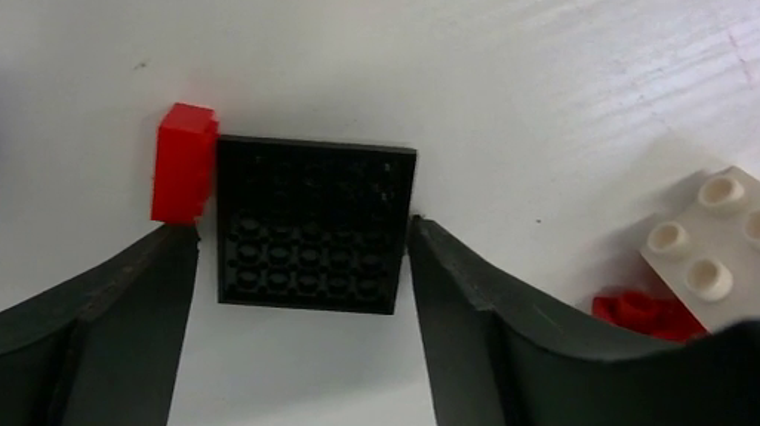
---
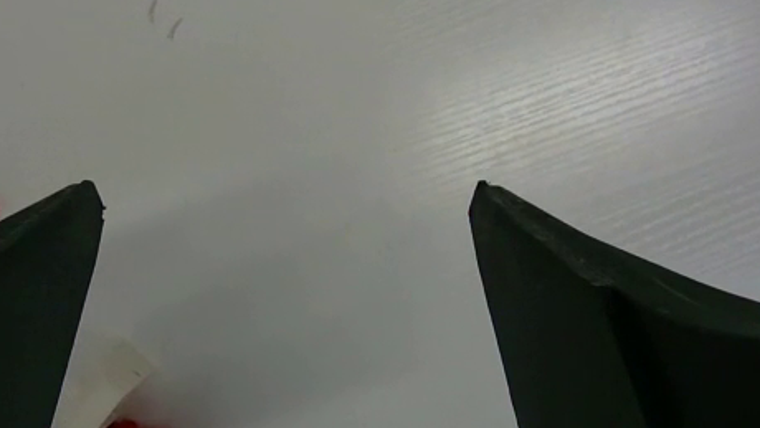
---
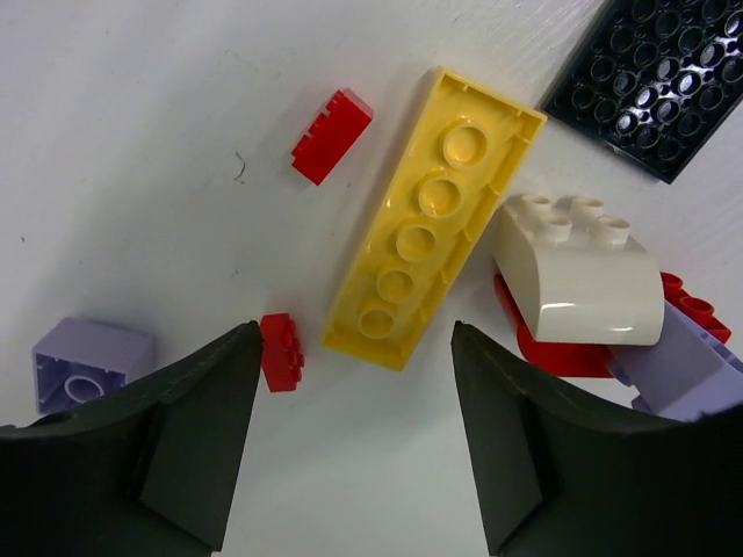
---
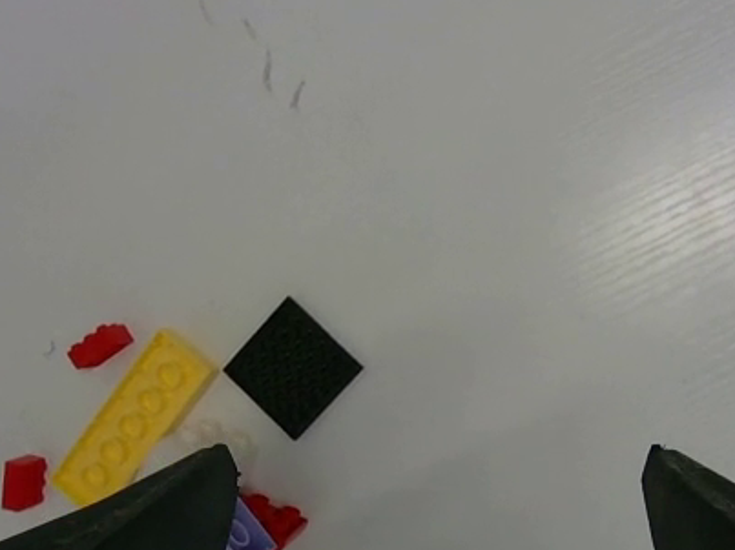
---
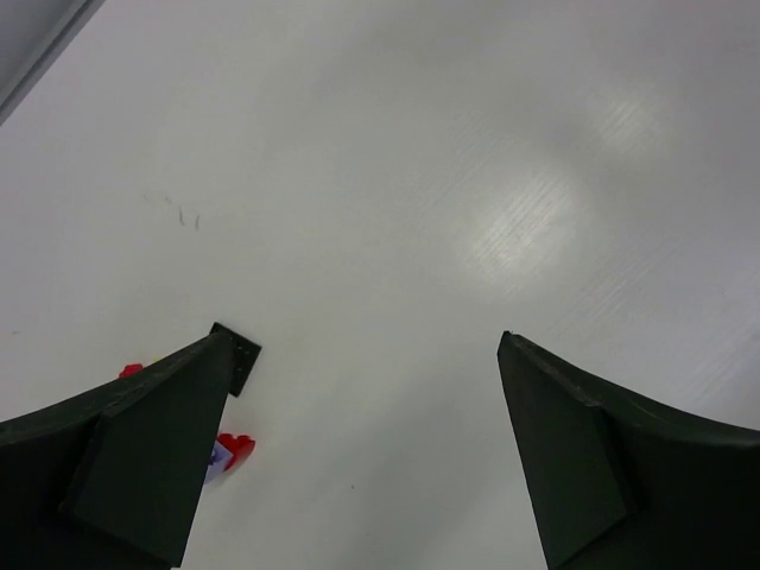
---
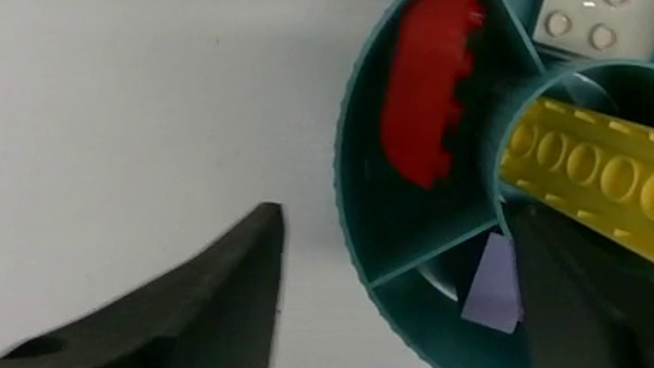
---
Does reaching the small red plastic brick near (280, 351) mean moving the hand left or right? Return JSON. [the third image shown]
{"value": "left"}
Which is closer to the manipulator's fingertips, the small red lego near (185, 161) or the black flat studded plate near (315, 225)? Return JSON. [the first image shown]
{"value": "black flat studded plate"}
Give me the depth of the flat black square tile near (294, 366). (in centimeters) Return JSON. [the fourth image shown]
{"value_cm": 32.9}
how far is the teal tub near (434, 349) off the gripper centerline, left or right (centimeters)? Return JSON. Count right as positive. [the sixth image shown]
{"right_cm": 1.0}
